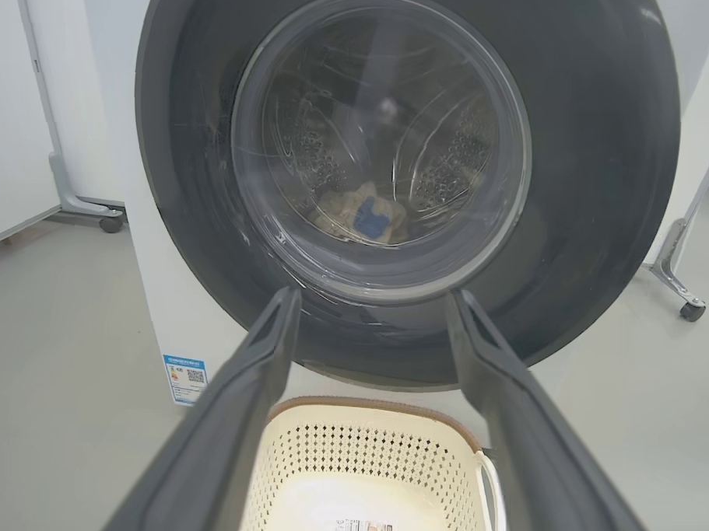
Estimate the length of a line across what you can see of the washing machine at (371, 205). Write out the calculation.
Physical size ~ 54.6 cm
Opposite edges: (127, 205), (665, 205)
Apparent size = 665 - 127 = 538 px
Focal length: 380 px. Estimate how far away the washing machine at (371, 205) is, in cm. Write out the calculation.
Depth = focal length * physical size / apparent size = 380 * 54.6 / 538 = 38.6 cm
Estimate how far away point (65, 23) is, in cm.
103.8
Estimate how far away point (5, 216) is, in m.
1.061
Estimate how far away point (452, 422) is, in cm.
50.8
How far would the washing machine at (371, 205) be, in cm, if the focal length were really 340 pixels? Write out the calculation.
Depth = focal length * physical size / apparent size = 340 * 54.6 / 538 = 34.5 cm
